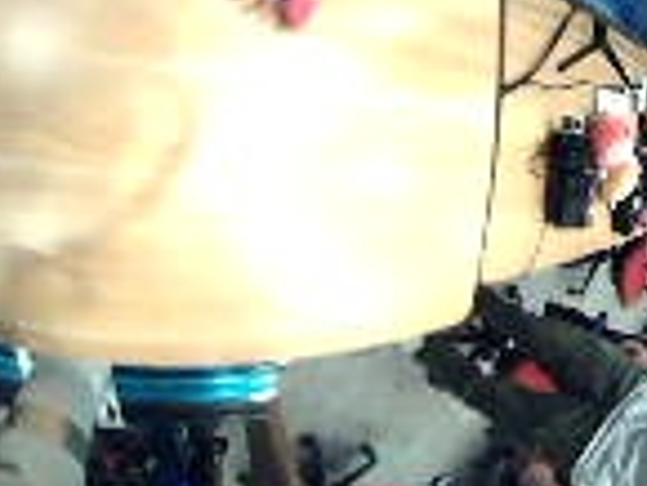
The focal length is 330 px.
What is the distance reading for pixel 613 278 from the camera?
1.664 m

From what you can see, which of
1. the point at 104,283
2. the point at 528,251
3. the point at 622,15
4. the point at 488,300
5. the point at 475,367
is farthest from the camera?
the point at 488,300

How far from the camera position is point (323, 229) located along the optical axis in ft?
1.278

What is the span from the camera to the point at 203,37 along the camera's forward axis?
0.896 ft

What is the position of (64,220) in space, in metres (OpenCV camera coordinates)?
(-0.254, 0.001, 0.293)

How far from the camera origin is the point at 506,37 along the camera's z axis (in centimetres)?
44.7

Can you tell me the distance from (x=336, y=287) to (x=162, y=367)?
26.2cm

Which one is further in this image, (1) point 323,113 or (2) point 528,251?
(2) point 528,251

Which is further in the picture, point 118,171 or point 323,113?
point 323,113

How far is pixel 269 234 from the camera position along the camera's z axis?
36.9cm

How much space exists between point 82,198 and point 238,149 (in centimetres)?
16.5

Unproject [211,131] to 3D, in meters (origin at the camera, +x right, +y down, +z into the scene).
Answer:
(-0.112, -0.103, 0.311)

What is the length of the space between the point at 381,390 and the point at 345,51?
1.609 m

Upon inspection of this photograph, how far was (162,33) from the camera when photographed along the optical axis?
0.851ft

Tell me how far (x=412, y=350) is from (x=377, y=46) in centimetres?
151.3

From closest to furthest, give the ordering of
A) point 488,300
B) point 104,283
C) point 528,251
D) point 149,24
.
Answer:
1. point 149,24
2. point 104,283
3. point 528,251
4. point 488,300

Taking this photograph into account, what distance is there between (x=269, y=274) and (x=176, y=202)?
12.6 cm

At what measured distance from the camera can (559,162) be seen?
548mm

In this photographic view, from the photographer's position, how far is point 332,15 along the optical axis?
305mm

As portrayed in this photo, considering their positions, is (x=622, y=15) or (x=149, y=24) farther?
(x=622, y=15)

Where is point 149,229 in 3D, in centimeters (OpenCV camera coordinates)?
(-17.2, -0.3, 32.5)

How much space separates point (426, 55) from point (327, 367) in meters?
1.347

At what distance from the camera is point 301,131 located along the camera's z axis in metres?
0.342
